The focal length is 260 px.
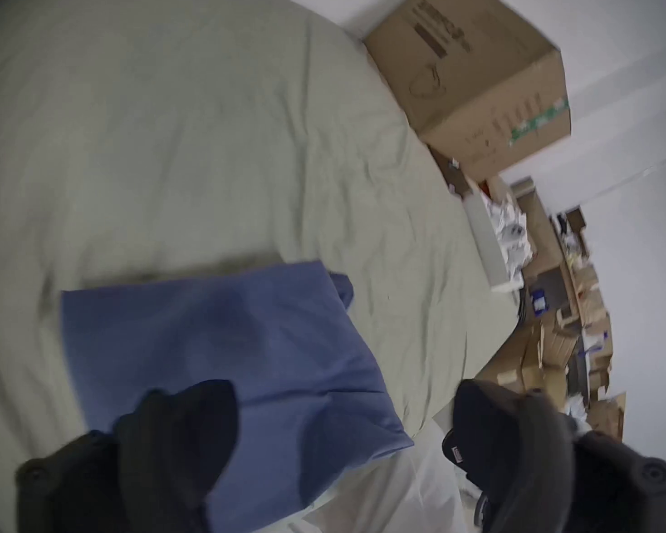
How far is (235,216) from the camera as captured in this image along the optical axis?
0.23m

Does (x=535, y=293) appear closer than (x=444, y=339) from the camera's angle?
No

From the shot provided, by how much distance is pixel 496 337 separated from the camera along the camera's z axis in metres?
0.55

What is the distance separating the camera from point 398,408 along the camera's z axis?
273 millimetres

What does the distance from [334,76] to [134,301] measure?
1.843 feet

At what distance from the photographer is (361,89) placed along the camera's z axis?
52.7cm

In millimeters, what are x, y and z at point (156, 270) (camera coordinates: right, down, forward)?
(-135, 3, 169)

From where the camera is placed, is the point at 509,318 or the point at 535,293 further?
the point at 535,293

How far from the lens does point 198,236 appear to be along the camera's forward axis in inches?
7.84

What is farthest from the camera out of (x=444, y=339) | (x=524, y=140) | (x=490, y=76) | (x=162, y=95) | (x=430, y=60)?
(x=524, y=140)

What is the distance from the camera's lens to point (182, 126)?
21.5 centimetres

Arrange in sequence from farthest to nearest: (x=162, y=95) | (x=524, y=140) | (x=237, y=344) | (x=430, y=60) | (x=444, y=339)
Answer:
(x=524, y=140) → (x=430, y=60) → (x=444, y=339) → (x=162, y=95) → (x=237, y=344)

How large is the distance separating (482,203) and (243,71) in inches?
26.88

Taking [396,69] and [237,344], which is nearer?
[237,344]

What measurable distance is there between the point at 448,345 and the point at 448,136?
605 mm

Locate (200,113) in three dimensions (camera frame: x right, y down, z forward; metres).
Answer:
(-0.150, -0.171, 0.233)

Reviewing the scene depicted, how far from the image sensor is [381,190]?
40.5 centimetres

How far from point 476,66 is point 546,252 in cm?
126.6

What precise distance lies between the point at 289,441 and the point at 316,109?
0.44 m

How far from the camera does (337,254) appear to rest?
0.29 metres

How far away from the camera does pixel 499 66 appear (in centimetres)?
44.1

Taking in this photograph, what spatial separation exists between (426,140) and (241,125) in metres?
0.59

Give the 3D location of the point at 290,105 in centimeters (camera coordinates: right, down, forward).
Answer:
(-6.5, -23.9, 33.2)
